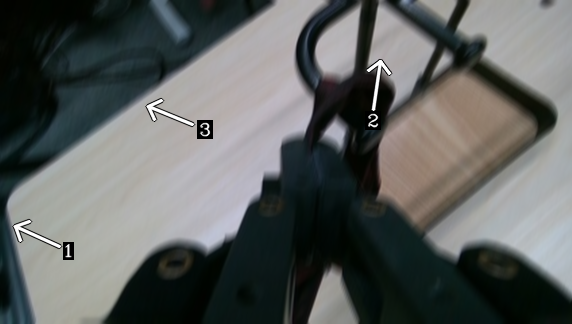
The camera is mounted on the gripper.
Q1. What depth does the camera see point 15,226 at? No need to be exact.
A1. 333 mm

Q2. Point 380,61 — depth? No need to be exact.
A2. 329 mm

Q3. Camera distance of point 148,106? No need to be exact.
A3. 365 mm

